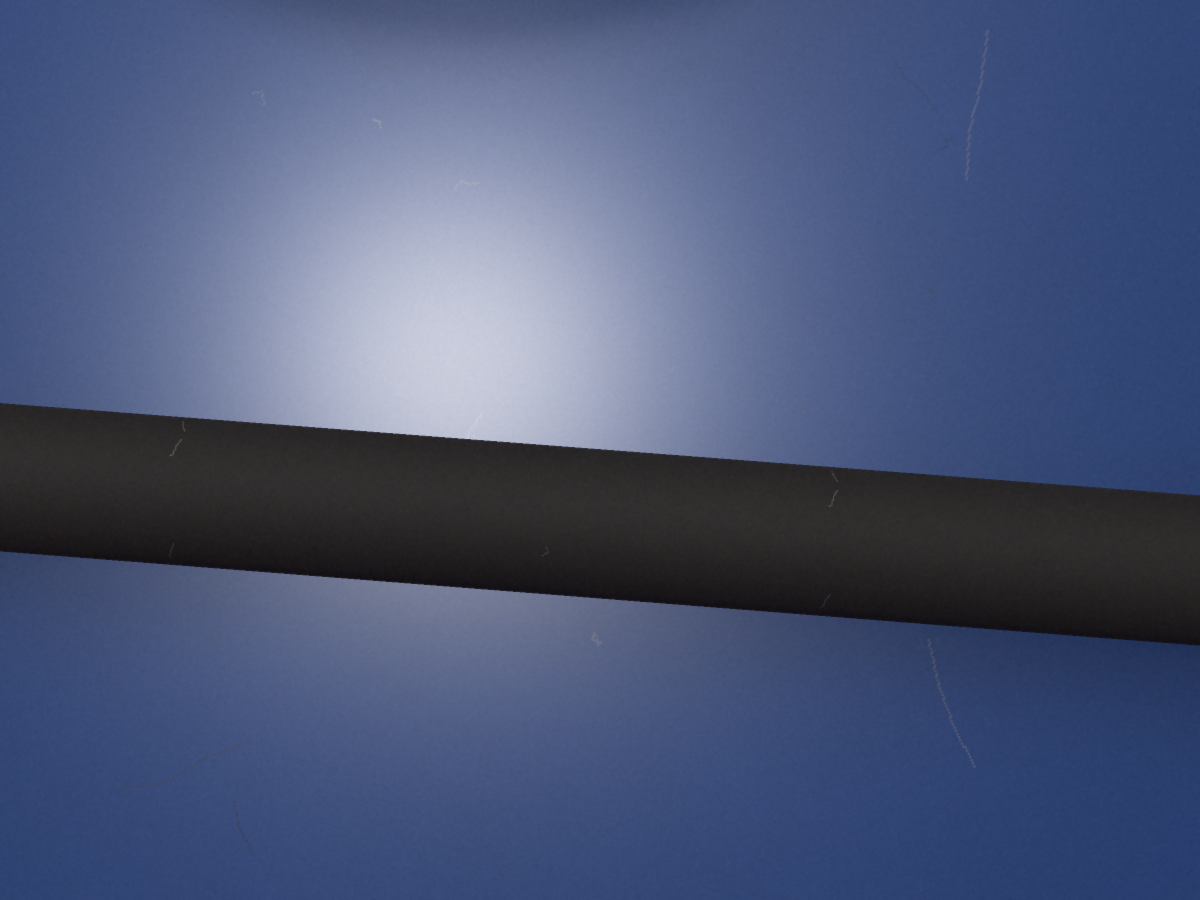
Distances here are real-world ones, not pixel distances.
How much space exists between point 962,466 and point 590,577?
0.070 m

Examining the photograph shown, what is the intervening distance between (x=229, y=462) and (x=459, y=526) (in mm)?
39

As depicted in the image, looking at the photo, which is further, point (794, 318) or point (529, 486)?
point (794, 318)

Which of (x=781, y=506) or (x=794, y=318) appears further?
(x=794, y=318)

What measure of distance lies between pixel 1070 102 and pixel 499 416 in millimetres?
114

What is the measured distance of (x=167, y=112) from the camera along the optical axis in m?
0.443

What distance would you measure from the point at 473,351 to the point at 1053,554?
106 millimetres

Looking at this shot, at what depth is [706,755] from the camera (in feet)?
1.412

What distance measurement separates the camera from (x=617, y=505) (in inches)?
16.12

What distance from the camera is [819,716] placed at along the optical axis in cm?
43.1

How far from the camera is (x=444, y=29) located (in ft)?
1.456

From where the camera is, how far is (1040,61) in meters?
0.441

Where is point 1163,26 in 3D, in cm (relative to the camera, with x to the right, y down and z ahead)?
(9.9, -7.4, 44.1)

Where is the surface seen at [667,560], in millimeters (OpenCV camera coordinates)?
(11, 18, 410)

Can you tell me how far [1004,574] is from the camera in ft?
1.337

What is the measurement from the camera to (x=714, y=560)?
409 millimetres

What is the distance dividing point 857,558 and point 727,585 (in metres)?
0.022

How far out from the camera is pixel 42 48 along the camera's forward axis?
1.459 feet

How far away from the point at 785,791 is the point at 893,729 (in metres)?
0.021

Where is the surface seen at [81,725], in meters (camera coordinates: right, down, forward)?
(-0.089, 0.047, 0.433)

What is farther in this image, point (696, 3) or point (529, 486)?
point (696, 3)
